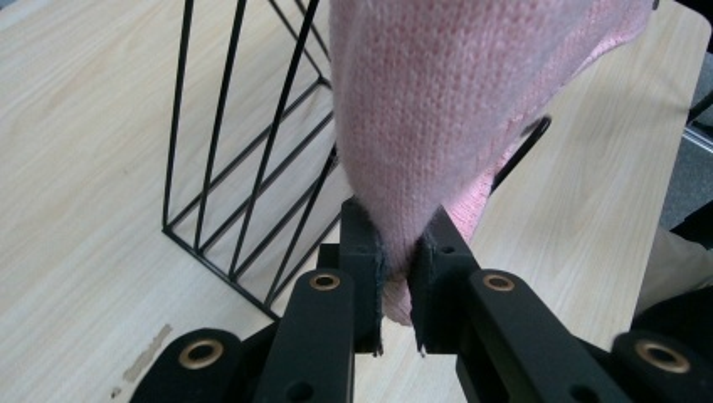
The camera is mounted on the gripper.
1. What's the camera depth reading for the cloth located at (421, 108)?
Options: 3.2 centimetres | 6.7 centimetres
6.7 centimetres
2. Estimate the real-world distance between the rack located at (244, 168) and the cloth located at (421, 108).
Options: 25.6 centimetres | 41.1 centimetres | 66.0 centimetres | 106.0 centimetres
25.6 centimetres
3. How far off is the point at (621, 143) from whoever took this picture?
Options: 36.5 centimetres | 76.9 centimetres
36.5 centimetres
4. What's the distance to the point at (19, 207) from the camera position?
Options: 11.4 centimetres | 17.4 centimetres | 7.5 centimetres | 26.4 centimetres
26.4 centimetres
